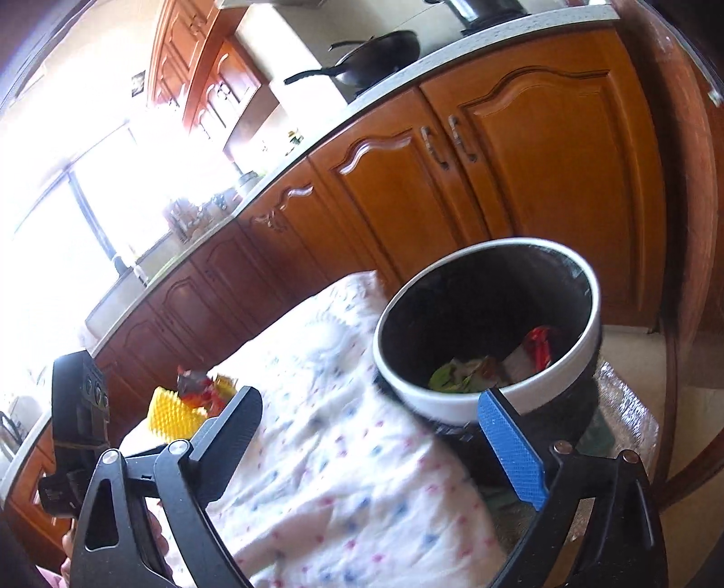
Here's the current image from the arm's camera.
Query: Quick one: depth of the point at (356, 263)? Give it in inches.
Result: 42.3
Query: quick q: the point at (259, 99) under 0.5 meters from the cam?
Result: No
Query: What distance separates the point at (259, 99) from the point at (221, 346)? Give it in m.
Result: 1.413
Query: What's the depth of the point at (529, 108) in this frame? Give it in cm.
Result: 35.1
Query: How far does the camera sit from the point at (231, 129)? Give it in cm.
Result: 128.3
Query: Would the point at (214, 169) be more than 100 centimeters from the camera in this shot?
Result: Yes
